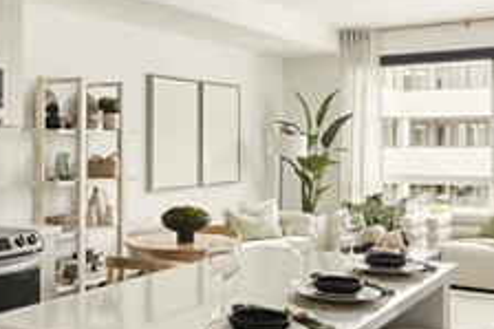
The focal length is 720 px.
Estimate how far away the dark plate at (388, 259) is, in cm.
268.9
